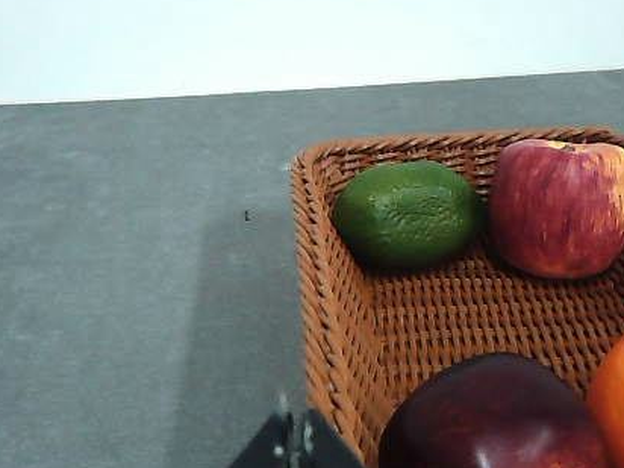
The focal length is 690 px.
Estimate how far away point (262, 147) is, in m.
0.592
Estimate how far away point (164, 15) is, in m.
0.690
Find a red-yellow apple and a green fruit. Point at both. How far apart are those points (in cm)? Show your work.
Red-yellow apple: at (562, 196), depth ≈ 33.0 cm
Green fruit: at (408, 214), depth ≈ 35.3 cm
Difference in the image plane ≈ 7.0 cm
Depth difference = 35.3 - 33.0 = 2.3 cm
Straight-line distance = √(difference in the image plane² + depth difference²) = √(7.0² + 2.3²) = 7.4 cm
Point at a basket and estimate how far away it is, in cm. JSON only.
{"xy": [380, 329], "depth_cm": 34.0}
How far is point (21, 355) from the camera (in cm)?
35.6
